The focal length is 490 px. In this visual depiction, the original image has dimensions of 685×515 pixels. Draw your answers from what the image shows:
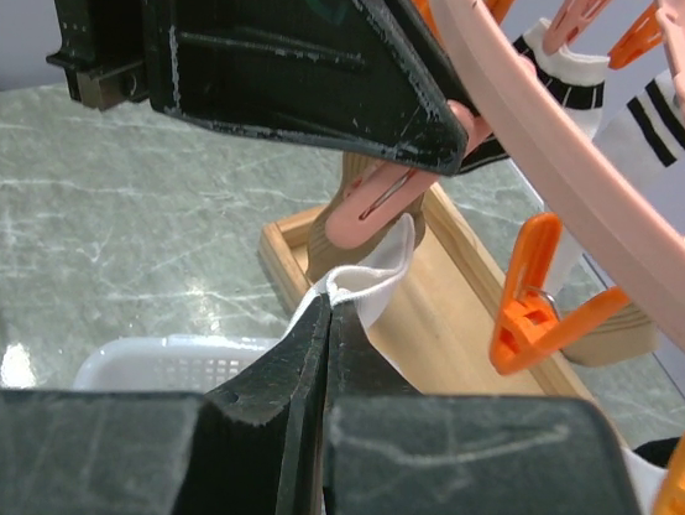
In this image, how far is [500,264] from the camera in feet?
2.126

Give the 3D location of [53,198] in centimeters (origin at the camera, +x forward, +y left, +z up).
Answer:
(53.9, 32.1, 6.5)

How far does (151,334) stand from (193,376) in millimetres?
106

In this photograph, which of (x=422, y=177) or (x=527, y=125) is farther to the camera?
(x=422, y=177)

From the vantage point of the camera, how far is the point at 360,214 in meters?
0.164

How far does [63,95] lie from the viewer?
1.991 feet

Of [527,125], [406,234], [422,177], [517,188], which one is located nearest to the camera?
[527,125]

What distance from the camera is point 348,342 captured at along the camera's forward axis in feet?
0.340

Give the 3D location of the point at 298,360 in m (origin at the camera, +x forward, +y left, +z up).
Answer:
(0.094, 0.008, -0.020)

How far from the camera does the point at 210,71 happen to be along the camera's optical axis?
13.3cm

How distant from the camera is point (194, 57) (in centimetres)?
12.9

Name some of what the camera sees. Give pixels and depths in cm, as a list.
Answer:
- white sock (378, 275): 15.4 cm

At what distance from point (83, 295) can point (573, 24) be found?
497mm

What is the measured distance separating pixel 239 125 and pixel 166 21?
0.102 ft

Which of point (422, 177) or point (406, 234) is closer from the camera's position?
point (422, 177)

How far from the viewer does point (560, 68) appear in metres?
0.334

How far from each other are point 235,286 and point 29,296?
0.202 meters

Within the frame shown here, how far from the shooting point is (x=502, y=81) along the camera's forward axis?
0.114m
